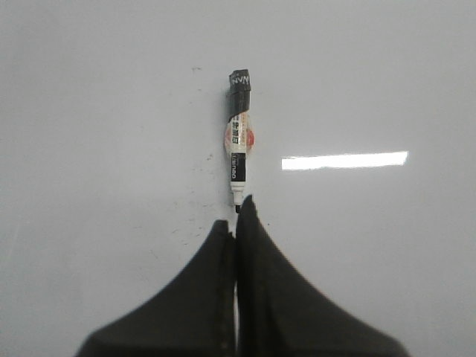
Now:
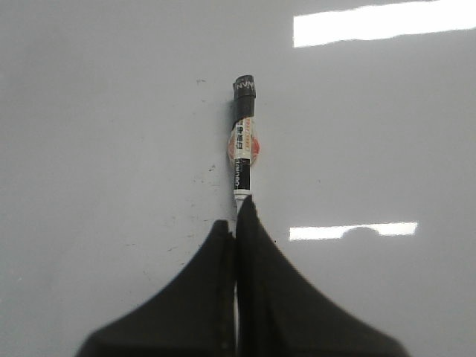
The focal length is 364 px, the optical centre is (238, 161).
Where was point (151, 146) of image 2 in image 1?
[151, 136]
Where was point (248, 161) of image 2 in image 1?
[243, 154]
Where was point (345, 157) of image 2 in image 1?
[334, 147]
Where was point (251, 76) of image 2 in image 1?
[246, 71]
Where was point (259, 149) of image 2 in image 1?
[254, 140]
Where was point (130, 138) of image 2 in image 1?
[130, 127]
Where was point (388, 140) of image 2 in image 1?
[375, 131]
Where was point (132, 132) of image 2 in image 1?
[132, 121]
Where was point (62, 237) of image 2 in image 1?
[74, 221]
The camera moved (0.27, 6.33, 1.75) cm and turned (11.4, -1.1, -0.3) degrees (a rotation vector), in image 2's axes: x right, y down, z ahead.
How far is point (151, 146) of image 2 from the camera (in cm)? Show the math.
Same point in image 1: (151, 136)
Lens distortion: small
With the camera's turn undone = (151, 136) rotated by (-11.4, 1.1, 0.3) degrees = (158, 208)
Shift in y = 208 − 146 = 62 px
Pixels from centre = 208 − 161 = 47 px
Depth = (focal length × move down − pixels from centre × move ahead) / shift = (364 × 6.33 − 47 × 1.75) / 62 = (2304.12 − 82.25) / 62 = 2221.87 / 62 = 35.8 cm
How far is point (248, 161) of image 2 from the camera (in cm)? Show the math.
Same point in image 1: (243, 154)
Lens distortion: small
With the camera's turn undone = (243, 154) rotated by (-11.4, 1.1, 0.3) degrees = (250, 227)
Shift in y = 227 − 161 = 66 px
Pixels from centre = 227 − 161 = 66 px
Depth = (focal length × move down − pixels from centre × move ahead) / shift = (364 × 6.33 − 66 × 1.75) / 66 = (2304.12 − 115.5) / 66 = 2188.62 / 66 = 33.2 cm
